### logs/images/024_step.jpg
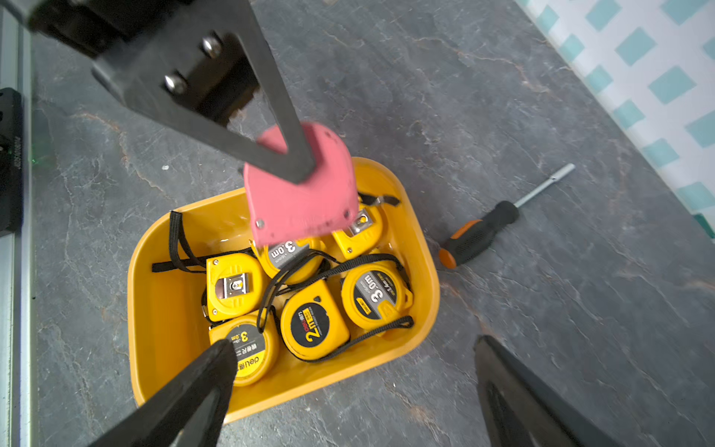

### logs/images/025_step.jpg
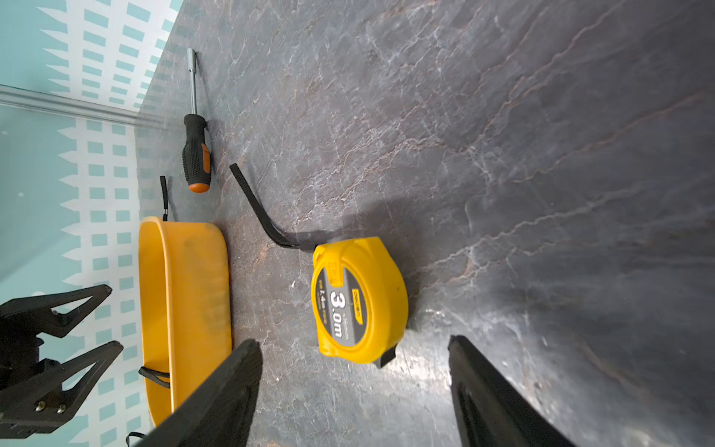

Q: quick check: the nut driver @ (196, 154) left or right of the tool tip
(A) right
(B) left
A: B
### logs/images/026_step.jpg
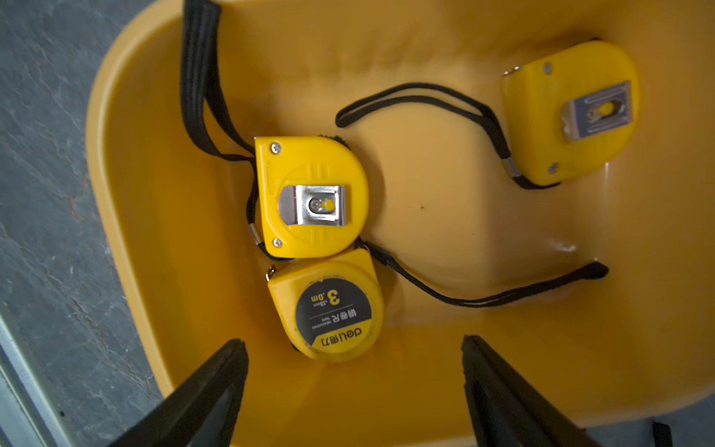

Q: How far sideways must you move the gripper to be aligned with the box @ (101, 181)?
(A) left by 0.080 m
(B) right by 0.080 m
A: A
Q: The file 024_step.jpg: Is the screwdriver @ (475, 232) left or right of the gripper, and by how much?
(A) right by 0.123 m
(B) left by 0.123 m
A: A
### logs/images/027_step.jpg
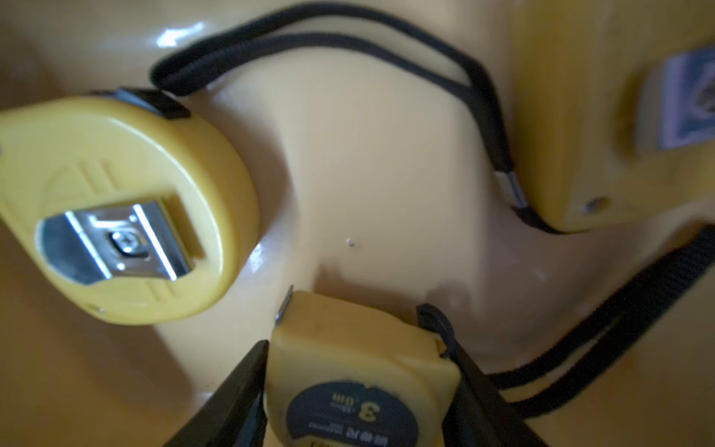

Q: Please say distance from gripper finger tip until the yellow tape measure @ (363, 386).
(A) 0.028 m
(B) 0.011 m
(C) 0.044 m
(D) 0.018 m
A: A
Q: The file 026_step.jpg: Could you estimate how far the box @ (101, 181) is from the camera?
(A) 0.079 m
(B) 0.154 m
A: A
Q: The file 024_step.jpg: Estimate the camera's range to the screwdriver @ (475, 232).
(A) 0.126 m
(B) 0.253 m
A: B
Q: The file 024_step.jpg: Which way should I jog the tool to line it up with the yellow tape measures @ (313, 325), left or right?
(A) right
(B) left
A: B
